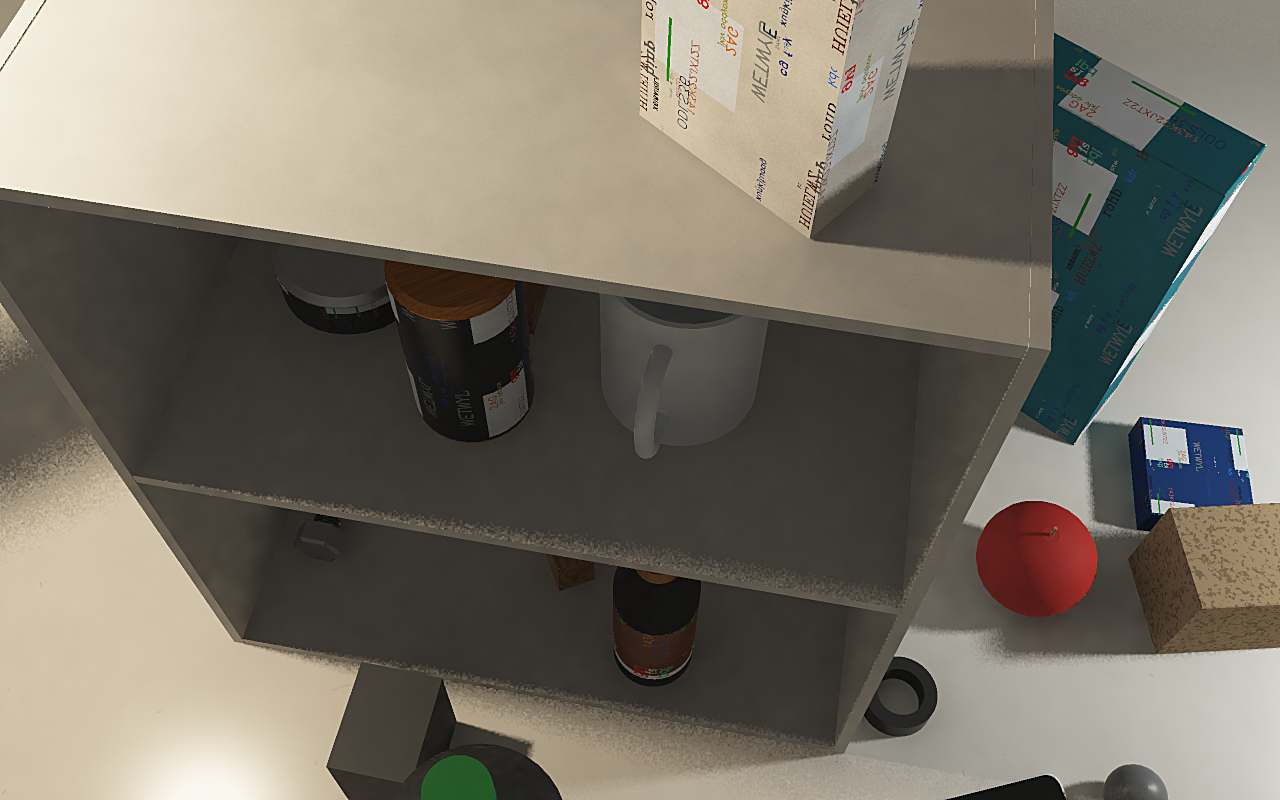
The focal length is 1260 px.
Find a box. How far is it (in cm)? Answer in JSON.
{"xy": [1185, 467], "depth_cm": 93.6}
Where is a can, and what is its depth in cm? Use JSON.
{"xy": [463, 348], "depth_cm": 61.0}
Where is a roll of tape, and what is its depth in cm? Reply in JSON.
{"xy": [922, 690], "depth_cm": 85.5}
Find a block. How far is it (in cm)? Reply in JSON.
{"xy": [389, 730], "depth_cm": 76.5}
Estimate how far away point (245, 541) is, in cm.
85.2
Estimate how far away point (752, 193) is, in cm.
47.6
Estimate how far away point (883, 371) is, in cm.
72.0
